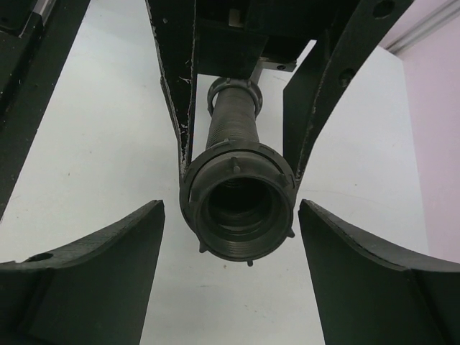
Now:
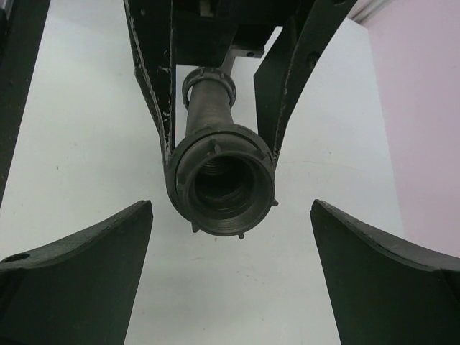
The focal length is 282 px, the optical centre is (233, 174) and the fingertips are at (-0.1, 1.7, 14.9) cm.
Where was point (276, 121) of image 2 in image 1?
[301, 141]
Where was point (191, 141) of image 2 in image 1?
[209, 157]
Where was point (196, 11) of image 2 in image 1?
[225, 21]
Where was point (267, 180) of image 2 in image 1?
[285, 207]
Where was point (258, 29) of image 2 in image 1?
[290, 41]
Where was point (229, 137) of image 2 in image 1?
[250, 156]
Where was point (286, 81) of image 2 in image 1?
[315, 99]
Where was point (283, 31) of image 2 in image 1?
[316, 45]
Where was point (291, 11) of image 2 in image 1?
[326, 24]
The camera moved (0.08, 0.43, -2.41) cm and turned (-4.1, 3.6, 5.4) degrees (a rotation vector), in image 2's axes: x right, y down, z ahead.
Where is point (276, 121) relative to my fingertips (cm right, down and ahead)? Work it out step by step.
Match in image 1: (301, 141)
Lens distortion: small
Without the rotation = (301, 141) rotated by (4.1, -3.6, -5.4) degrees = (279, 115)
Shift in y = 115 - 121 = -6 px, too small to triangulate
Depth by eye ~ 17.6 cm
Right of the camera = (x - centre x) * depth / focal length = (276 - 233) * 17.6 / 282 = 2.7 cm
Down from the camera = (y - centre y) * depth / focal length = (121 - 174) * 17.6 / 282 = -3.3 cm
Offset = (right, down, depth) - fingertips = (2.7, -3.3, 17.6) - (-0.1, 1.7, 14.9) = (2.8, -5.0, 2.7) cm
Between the fingers? no
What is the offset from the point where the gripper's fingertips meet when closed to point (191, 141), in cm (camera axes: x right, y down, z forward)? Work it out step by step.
Match in image 1: (209, 157)
Lens distortion: small
Without the rotation = (209, 157) rotated by (4.1, -3.6, -5.4) degrees = (188, 140)
Shift in x = 188 - 191 = -3 px, too small to triangulate
Depth by eye ~ 15.2 cm
Right of the camera = (x - centre x) * depth / focal length = (191 - 233) * 15.2 / 282 = -2.3 cm
Down from the camera = (y - centre y) * depth / focal length = (141 - 174) * 15.2 / 282 = -1.8 cm
Offset = (right, down, depth) - fingertips = (-2.3, -1.8, 15.2) - (-0.1, 1.7, 14.9) = (-2.2, -3.5, 0.3) cm
Between the fingers? no
